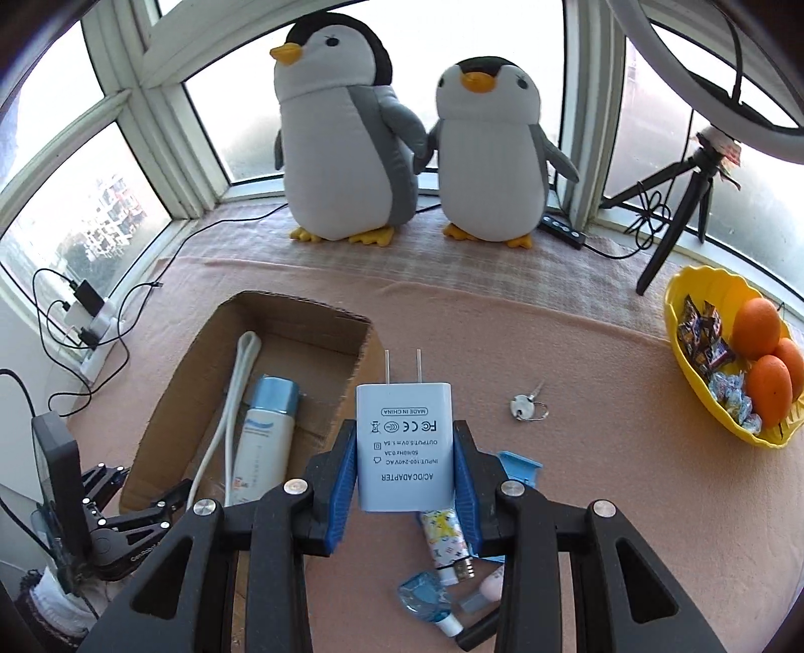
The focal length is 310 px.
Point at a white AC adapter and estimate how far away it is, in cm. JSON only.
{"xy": [403, 442], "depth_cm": 10.3}
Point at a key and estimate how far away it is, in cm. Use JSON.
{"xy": [525, 405], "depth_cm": 23.0}
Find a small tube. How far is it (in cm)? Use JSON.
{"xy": [445, 540], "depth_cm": 17.0}
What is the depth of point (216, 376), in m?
0.268
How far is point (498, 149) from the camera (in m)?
0.240
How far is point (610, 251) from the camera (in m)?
0.304
